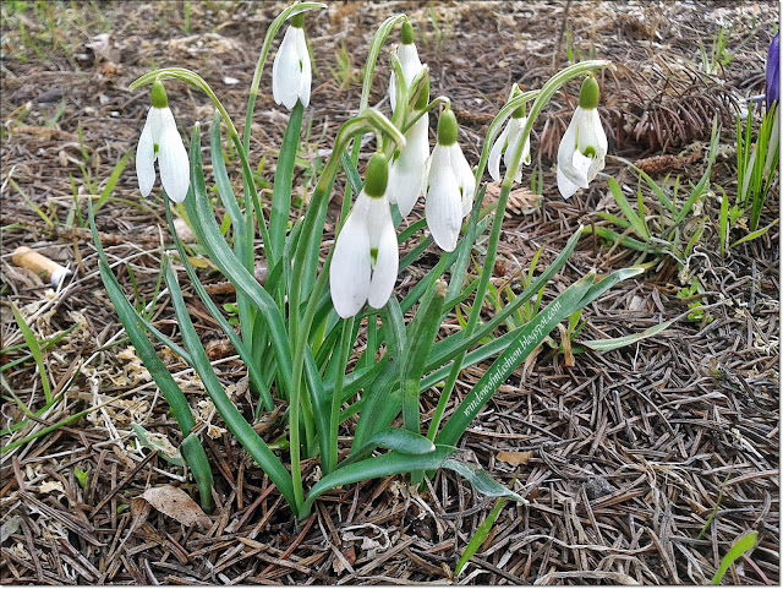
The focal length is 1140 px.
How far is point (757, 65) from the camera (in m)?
0.459
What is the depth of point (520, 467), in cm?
33.1
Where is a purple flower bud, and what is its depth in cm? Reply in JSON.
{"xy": [773, 71], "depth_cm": 40.0}
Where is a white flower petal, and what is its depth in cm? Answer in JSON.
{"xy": [350, 267], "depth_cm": 24.4}
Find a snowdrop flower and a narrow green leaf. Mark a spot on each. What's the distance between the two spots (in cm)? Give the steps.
Snowdrop flower: pixel (366, 247), depth ~ 24.4 cm
Narrow green leaf: pixel (224, 401), depth ~ 30.6 cm
Gap across the image ~ 5.5 cm
Depth gap = 30.6 - 24.4 = 6.2 cm
Total distance = sqrt(gap across the image**2 + depth gap**2) = sqrt(5.5**2 + 6.2**2) = 8.3 cm
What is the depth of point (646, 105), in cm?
45.1
